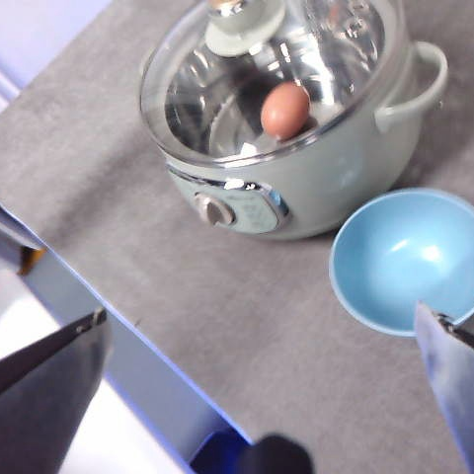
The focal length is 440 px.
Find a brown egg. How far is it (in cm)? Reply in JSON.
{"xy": [286, 104], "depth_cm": 41.8}
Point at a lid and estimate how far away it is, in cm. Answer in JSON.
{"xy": [210, 76], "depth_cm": 46.9}
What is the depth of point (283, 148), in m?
0.33
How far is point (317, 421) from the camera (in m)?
0.36
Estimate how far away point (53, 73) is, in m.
0.79
